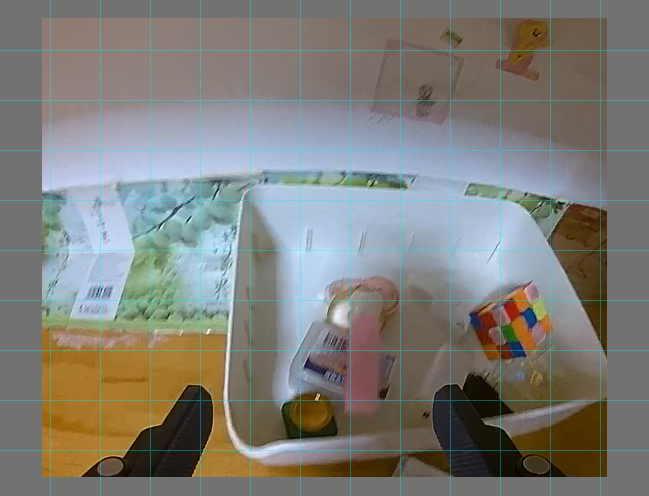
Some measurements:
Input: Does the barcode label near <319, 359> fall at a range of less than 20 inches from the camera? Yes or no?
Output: Yes
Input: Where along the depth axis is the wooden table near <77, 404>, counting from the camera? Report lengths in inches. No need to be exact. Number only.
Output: 10
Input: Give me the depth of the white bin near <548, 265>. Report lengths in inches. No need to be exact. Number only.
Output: 13
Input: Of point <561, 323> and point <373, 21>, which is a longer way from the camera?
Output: point <561, 323>
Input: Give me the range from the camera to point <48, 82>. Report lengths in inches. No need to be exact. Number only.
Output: 10
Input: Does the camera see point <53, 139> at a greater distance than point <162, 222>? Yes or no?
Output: No
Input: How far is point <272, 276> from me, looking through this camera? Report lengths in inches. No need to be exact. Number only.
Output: 15
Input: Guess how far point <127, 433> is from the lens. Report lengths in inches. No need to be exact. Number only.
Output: 10
